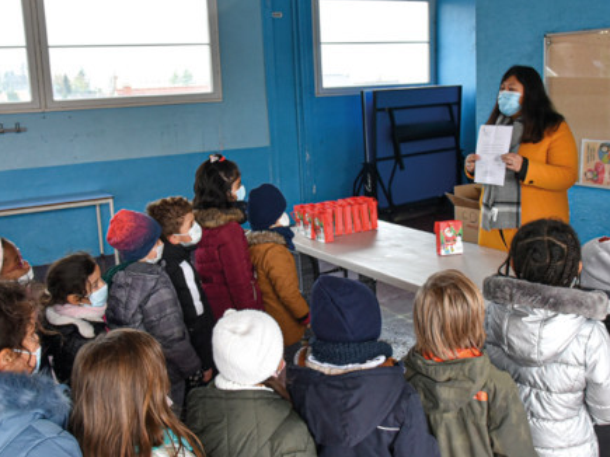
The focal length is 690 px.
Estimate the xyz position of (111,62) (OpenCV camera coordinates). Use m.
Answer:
(-1.82, -1.57, 6.53)

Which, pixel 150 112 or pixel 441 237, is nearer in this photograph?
pixel 441 237

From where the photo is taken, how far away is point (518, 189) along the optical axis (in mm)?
3144

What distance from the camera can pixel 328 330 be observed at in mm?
1583

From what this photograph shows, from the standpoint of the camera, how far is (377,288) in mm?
5384

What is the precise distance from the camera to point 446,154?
8045mm

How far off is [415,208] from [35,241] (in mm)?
4127

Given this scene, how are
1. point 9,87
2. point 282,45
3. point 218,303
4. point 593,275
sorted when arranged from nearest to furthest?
point 593,275 → point 218,303 → point 9,87 → point 282,45

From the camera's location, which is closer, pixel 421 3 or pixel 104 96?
pixel 104 96

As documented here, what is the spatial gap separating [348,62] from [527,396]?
263 inches

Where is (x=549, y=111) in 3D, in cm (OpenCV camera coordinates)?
(110, -53, 308)

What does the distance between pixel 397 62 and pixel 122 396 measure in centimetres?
756

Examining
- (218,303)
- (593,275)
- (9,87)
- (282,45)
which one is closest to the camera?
(593,275)

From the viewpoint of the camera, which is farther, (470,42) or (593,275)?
(470,42)

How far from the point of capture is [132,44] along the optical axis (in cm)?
661

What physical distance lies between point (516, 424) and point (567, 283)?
38cm

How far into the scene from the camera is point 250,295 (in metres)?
2.71

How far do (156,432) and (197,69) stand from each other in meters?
5.89

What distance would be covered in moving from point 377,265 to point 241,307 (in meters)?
0.69

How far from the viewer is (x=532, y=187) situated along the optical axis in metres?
3.09

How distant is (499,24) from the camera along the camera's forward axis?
4.73 meters

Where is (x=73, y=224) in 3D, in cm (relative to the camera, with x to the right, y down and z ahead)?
(-215, -3, 647)

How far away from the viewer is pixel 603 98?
4.17 m
